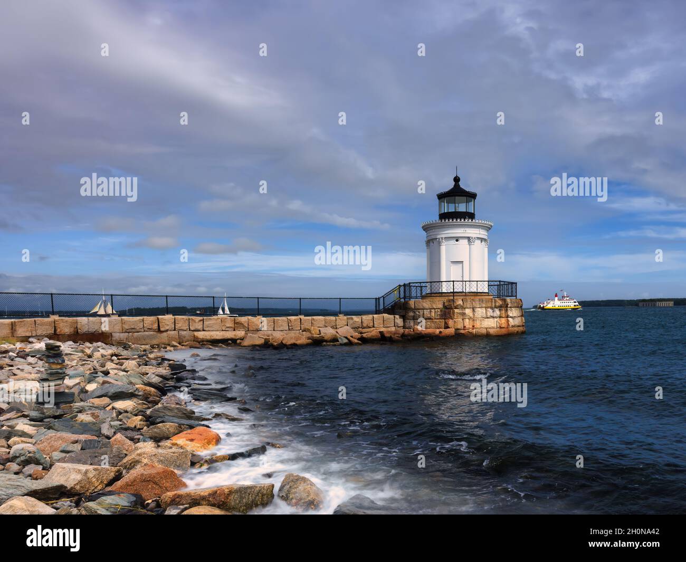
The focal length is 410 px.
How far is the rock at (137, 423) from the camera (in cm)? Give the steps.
Edges: (125, 422), (147, 422)
Actual size ≈ 37.9 cm
Apparent size = 147 - 125 = 22 px
Depth = focal length × actual size / apparent size = 410 × 37.9 / 22 = 706.3 cm
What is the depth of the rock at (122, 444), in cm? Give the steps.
Edges: (112, 437), (131, 451)
Actual size ≈ 33.7 cm
Apparent size = √((131 - 112)² + (451 - 437)²) = 24 px
Depth = focal length × actual size / apparent size = 410 × 33.7 / 24 = 575.7 cm
